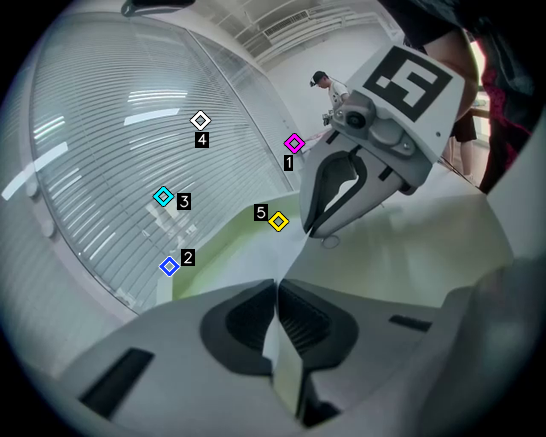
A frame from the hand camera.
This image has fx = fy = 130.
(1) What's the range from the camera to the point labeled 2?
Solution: 269mm.
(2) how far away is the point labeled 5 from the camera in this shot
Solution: 312mm.
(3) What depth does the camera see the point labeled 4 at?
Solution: 418mm.
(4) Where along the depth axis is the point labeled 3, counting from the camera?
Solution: 287mm.
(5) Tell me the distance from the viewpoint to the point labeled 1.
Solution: 1577mm.
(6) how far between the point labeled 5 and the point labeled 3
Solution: 320mm.
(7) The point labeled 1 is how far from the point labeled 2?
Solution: 1819mm.
